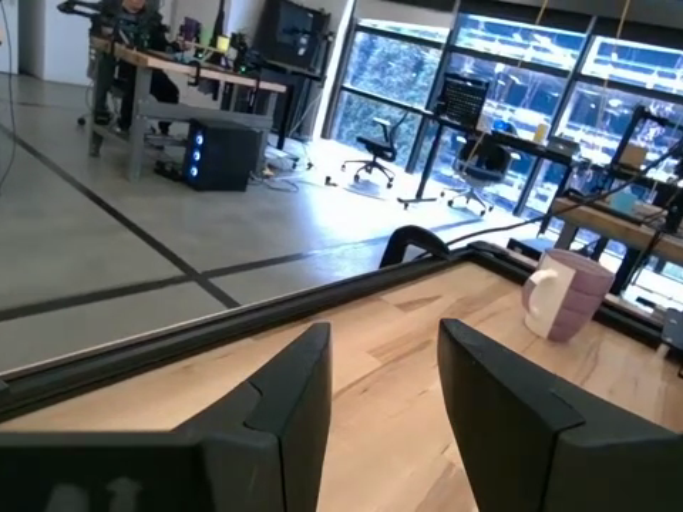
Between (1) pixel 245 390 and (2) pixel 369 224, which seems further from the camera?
(2) pixel 369 224

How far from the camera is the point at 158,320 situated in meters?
1.75

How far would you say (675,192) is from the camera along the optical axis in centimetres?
174.4

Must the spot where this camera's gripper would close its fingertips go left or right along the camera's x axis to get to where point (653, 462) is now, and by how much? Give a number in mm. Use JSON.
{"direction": "right", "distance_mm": 19}

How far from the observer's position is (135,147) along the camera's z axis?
2934 mm

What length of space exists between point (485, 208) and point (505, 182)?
12.37 inches

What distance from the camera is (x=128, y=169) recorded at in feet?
10.29

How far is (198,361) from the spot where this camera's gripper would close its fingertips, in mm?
293

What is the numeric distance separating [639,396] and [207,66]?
116.82 inches

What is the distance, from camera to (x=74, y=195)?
8.634ft

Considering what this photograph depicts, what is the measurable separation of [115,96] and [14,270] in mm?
1915

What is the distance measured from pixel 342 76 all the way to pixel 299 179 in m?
1.84

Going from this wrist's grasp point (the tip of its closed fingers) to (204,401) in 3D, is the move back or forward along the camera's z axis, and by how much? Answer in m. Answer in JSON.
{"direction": "forward", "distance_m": 0.220}

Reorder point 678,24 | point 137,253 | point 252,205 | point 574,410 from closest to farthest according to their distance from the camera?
point 574,410
point 137,253
point 252,205
point 678,24

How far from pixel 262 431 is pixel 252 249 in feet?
8.36

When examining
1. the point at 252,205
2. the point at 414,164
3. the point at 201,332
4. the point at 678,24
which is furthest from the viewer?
the point at 414,164

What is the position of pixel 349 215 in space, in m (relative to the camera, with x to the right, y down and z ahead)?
(0.060, -0.316, 3.609)

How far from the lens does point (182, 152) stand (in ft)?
11.20

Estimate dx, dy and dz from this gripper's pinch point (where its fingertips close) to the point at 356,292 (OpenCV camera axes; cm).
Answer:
(0.8, 2.3, 44.4)

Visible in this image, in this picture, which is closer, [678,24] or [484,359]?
[484,359]

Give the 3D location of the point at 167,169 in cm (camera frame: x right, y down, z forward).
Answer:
(-125.7, -62.0, 331.9)

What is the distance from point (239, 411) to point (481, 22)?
5260 mm

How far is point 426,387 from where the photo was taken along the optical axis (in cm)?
42.4

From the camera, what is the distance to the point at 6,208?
2.29 metres

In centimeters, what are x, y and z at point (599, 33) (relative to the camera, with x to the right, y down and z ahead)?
(228.6, -197.2, 407.0)

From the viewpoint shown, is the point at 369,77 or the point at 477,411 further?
the point at 369,77

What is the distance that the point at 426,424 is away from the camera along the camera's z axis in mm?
375
